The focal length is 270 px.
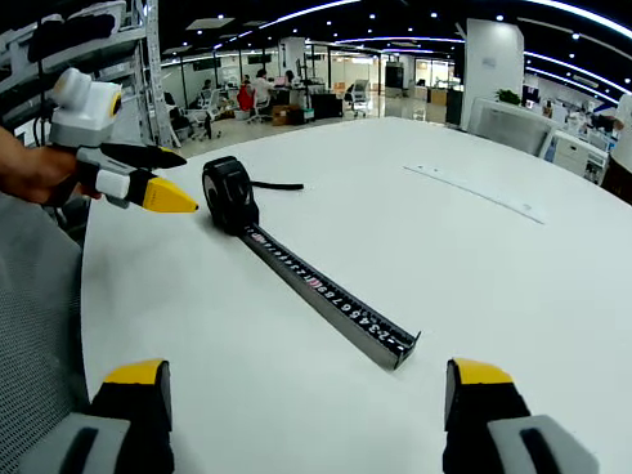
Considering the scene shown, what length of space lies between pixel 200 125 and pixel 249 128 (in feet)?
2.882

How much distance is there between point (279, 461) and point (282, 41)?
6659 millimetres

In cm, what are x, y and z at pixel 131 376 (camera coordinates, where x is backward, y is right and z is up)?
(-7.9, -7.2, -5.5)

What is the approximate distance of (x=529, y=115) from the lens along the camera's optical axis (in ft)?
2.786

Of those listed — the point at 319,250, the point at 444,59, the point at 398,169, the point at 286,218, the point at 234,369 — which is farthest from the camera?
the point at 444,59

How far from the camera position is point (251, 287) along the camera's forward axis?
0.248 metres

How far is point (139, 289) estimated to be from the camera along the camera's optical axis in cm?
24.3

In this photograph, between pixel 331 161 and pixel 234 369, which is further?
pixel 331 161

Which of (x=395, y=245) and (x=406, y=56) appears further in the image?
(x=406, y=56)

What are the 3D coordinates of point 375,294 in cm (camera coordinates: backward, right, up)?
(-23.8, 5.3, -5.2)

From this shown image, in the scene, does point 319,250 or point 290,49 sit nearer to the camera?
point 319,250

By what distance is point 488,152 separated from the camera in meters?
0.665

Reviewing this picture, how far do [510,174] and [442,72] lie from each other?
237.81 inches

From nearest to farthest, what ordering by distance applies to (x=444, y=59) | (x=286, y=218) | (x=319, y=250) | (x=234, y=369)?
1. (x=234, y=369)
2. (x=319, y=250)
3. (x=286, y=218)
4. (x=444, y=59)

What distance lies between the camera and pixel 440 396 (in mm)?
150

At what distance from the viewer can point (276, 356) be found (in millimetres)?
186

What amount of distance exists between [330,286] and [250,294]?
0.073 m

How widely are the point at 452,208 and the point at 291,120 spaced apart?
4.662 m

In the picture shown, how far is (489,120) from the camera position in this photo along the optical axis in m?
0.955

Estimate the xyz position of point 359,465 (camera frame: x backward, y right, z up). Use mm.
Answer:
(-116, 26, -134)

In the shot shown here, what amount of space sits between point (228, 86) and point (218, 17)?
171.2cm

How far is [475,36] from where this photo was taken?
3.469m

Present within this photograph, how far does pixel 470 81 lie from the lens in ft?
12.983
